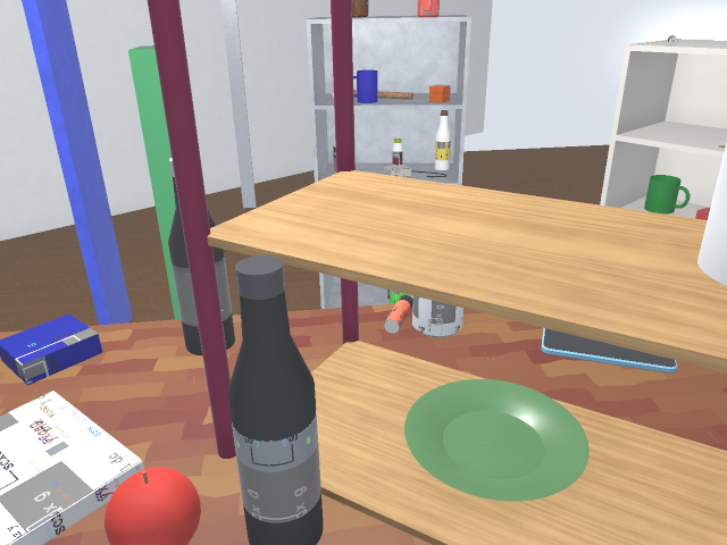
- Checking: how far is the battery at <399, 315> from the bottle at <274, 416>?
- The actual distance between the battery at <399, 315> and the bottle at <274, 416> is close to 14.7 inches.
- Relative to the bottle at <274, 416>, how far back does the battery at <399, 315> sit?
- From the viewpoint, the battery at <399, 315> is farther than the bottle at <274, 416> by approximately 14.1 inches.
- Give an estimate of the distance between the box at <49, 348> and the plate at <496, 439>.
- The distance of the box at <49, 348> from the plate at <496, 439> is about 19.8 inches.
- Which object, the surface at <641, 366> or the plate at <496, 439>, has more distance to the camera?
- Comparing the surface at <641, 366> with the plate at <496, 439>, the object at greater depth is the surface at <641, 366>.
